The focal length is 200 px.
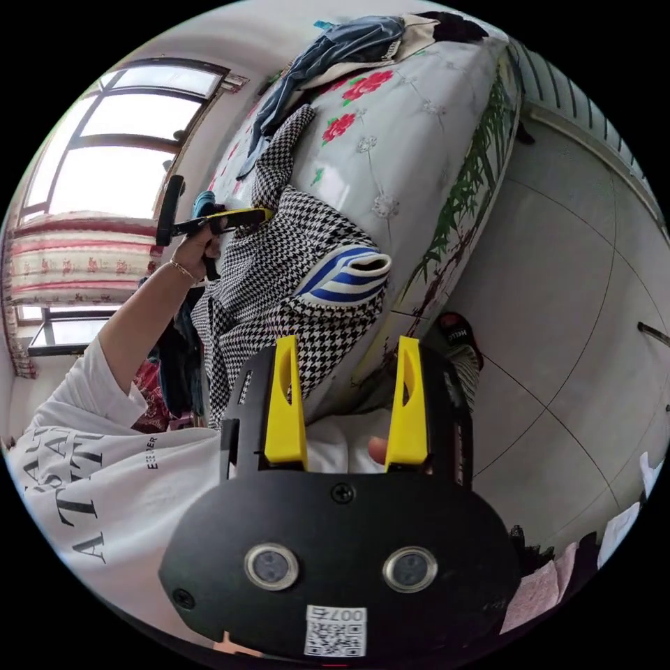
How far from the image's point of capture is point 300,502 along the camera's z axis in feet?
0.138

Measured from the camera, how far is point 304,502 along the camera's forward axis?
4.2 cm
